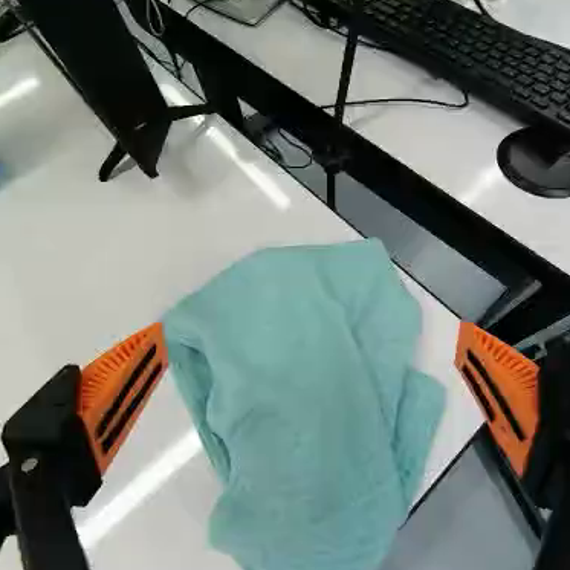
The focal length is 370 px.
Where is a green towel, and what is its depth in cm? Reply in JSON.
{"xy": [292, 352], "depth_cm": 24.9}
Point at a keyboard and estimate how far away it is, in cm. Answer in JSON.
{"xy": [532, 80], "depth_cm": 37.9}
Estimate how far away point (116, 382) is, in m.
0.136
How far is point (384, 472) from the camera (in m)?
0.233
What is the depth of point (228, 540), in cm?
22.0
